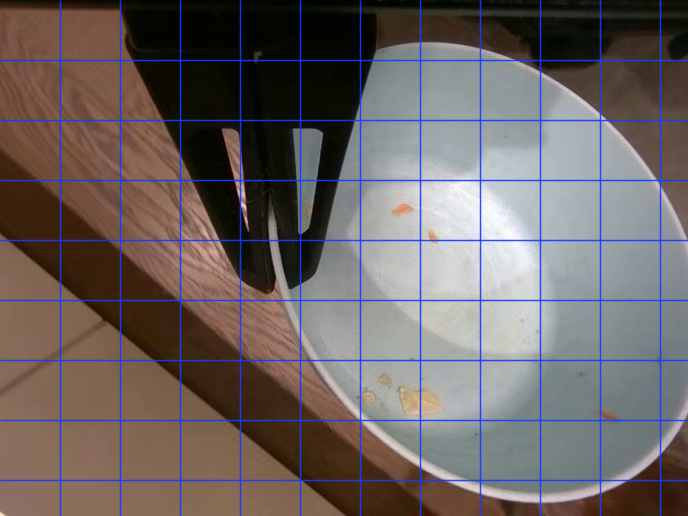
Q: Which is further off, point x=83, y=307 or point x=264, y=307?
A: point x=264, y=307
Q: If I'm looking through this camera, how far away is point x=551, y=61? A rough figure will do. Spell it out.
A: twenty-six inches
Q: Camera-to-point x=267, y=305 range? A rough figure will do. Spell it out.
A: twenty-eight inches
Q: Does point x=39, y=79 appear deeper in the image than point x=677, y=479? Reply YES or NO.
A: YES
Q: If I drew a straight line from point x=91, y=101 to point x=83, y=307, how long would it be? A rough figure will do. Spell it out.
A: twelve inches
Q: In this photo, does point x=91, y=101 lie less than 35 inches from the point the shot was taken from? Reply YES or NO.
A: YES
